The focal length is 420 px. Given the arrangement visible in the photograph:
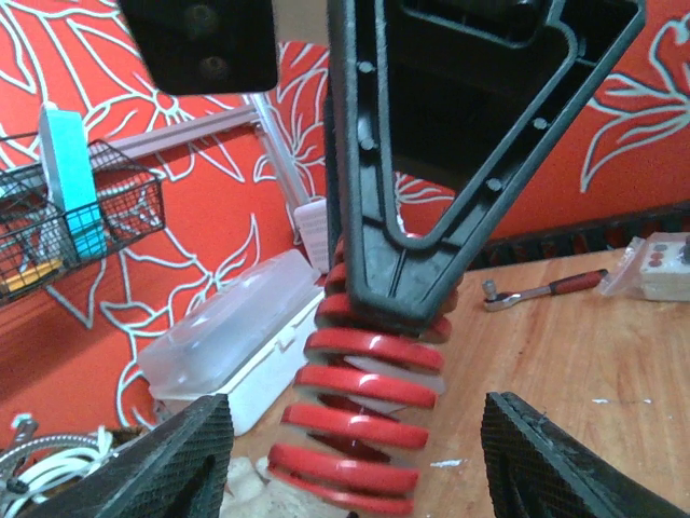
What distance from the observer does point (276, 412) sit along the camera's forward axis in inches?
21.24

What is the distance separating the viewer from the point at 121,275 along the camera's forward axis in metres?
0.616

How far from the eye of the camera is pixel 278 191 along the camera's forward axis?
0.889m

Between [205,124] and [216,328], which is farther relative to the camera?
[205,124]

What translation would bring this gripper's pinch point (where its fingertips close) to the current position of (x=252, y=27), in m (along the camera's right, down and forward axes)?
(-0.030, -0.102, 0.025)

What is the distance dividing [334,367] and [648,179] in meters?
0.682

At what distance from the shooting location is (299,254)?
665 millimetres

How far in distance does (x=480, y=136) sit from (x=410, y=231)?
697 millimetres

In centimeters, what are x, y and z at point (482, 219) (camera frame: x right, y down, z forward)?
(2.4, -0.8, 7.8)

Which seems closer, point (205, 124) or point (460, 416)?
point (460, 416)

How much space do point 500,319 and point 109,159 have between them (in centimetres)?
59.6

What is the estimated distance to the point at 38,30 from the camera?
567mm

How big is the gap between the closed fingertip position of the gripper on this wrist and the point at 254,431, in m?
0.474

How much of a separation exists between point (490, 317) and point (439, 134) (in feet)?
1.489

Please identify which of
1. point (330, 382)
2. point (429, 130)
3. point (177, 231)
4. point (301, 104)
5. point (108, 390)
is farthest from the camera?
point (301, 104)

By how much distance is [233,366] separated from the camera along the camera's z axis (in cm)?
51.7

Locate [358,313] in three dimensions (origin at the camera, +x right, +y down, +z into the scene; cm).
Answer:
(0.1, 0.9, 7.5)

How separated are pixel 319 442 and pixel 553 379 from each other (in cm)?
38.6

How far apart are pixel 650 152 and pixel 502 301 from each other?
300 millimetres

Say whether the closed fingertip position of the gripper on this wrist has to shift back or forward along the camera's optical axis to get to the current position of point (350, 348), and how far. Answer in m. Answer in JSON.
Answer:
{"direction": "back", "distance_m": 0.020}

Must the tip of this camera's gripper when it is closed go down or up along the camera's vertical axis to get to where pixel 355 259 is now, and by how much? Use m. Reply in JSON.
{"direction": "up", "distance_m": 0.034}

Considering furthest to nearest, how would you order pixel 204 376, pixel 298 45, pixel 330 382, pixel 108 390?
1. pixel 298 45
2. pixel 108 390
3. pixel 204 376
4. pixel 330 382

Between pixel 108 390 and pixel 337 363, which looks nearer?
pixel 337 363

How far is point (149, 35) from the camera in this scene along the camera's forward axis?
116 mm

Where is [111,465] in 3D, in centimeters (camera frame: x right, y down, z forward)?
(-3.5, 3.0, 6.1)

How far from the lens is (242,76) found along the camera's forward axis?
0.442 ft

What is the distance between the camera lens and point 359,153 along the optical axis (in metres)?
0.080
